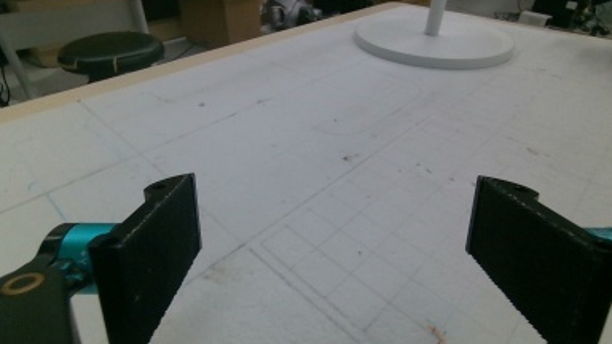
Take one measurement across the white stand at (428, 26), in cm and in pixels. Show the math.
Physical size ≈ 18.6 cm
Edges: (366, 22), (498, 31)
Size in the image = √((498 - 366)² + (31 - 22)²) = 132 px
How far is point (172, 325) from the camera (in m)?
0.153
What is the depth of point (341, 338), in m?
0.149
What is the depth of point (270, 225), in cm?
20.3
